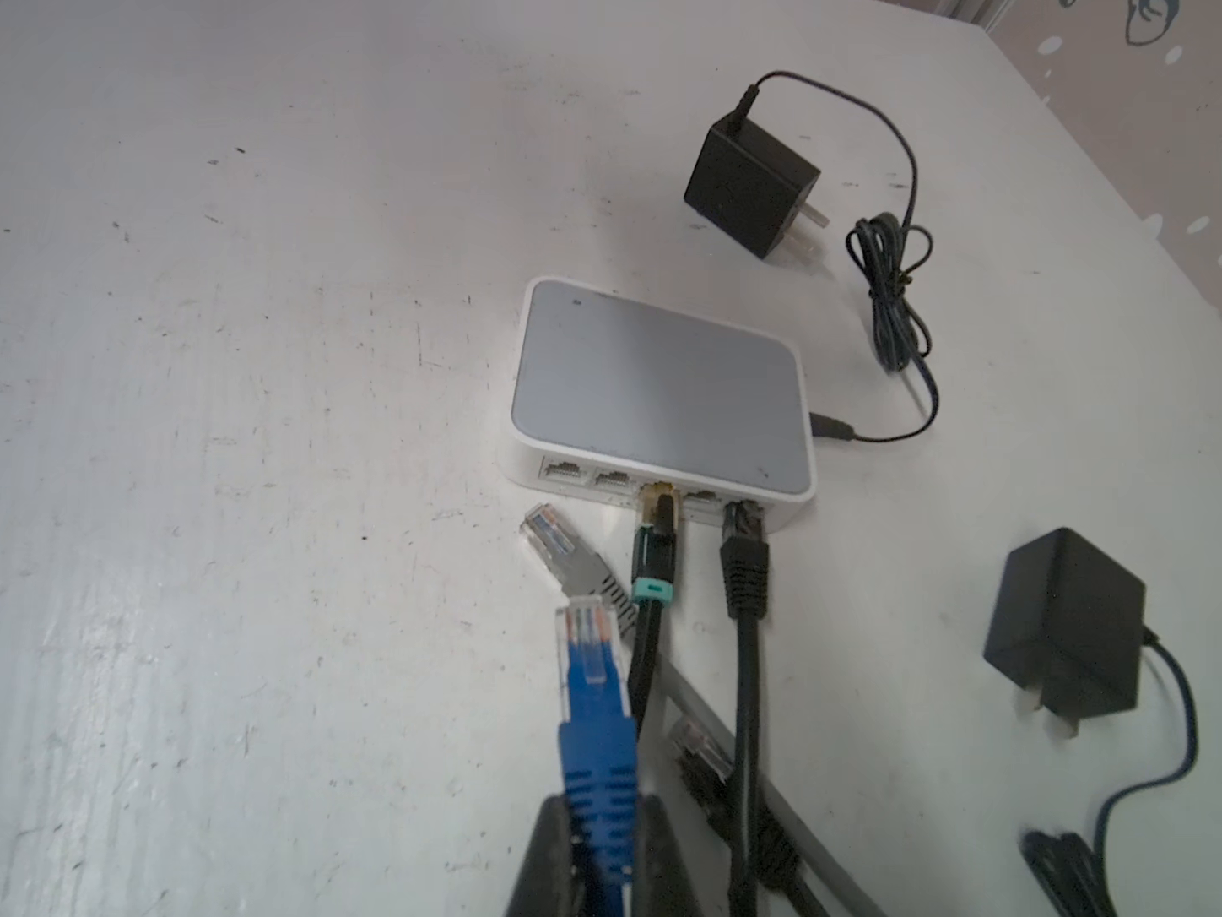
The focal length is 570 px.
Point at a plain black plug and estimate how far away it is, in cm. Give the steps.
Position in the image: (1069, 614)
Edge pixels: (1051, 711), (1092, 545)
Apparent span = √((1092 − 1051)² + (711 − 545)²) = 171 px
Actual span ≈ 5.7 cm
Depth = focal length × actual span / apparent span = 570 × 5.7 / 171 = 19.0 cm
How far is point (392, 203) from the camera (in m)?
0.23
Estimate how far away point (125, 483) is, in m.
0.16
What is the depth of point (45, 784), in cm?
12.4
